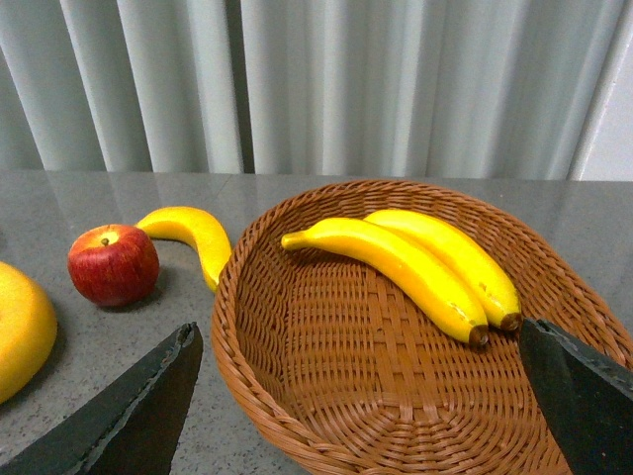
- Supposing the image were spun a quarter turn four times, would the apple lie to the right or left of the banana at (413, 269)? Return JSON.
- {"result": "left"}
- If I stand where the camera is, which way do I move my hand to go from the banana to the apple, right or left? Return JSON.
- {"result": "left"}
